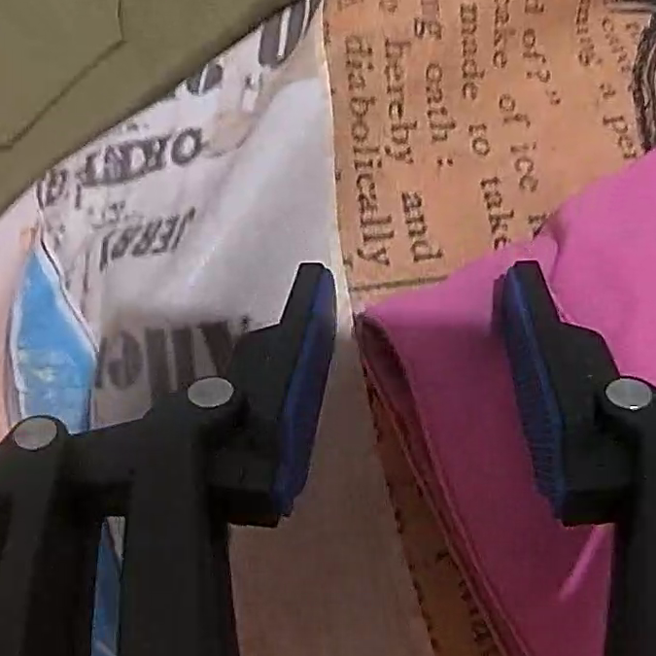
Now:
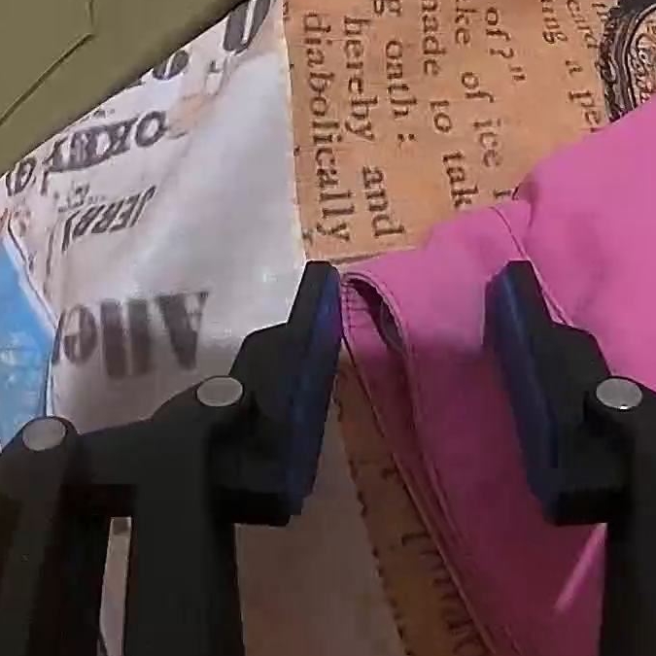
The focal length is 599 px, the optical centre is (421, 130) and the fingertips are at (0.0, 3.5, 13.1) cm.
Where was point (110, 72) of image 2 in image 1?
[141, 82]
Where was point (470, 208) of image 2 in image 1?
[506, 233]
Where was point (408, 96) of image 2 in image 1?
[447, 120]
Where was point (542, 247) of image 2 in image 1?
[572, 277]
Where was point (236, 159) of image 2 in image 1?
[276, 183]
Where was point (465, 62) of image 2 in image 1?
[502, 85]
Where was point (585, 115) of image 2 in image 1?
[618, 140]
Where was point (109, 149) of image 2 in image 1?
[144, 164]
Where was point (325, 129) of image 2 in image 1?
[365, 154]
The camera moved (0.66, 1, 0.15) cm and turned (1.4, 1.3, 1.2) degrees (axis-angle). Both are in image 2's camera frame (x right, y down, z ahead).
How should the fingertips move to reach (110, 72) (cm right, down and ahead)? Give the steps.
Match in image 1: (141, 82)
Lens distortion: too large to triangulate
Estimated depth: about 18.9 cm
Right of the camera: about -10.9 cm
Down from the camera: about -2.1 cm
Offset = (right, down, depth) - fingertips = (-10.9, -2.1, 18.9) - (0.0, 3.5, 13.1) = (-10.9, -5.6, 5.8) cm
Between the fingers? no
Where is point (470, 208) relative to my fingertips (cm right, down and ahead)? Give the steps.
Match in image 1: (506, 233)
Lens distortion: small
Corrected for the turn = (506, 233) rotated by (-1.4, -1.3, -1.2) degrees = (495, 246)
Parallax in y = 246 - 208 = 38 px
Pixels from centre = 246 - 130 = 116 px
Depth = (focal length * move down - pixels from centre * move ahead) / parallax = (599 * 1 - 116 * 0.15) / 38 = (599 - 17.4) / 38 = 581.6 / 38 = 15.3 cm
Right of the camera = (x - centre x) * depth / focal length = (470 - 421) * 15.3 / 599 = 1.3 cm
Down from the camera = (y - centre y) * depth / focal length = (208 - 130) * 15.3 / 599 = 2.0 cm
Offset = (right, down, depth) - fingertips = (1.3, 2.0, 15.3) - (0.0, 3.5, 13.1) = (1.3, -1.5, 2.2) cm
Between the fingers? no
